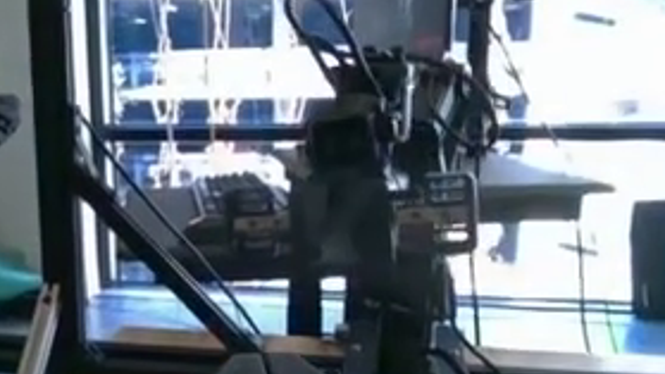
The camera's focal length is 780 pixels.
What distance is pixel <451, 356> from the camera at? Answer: 0.80m
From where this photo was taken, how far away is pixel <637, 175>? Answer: 3.56m
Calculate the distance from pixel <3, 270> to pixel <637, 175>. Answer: 2.83m
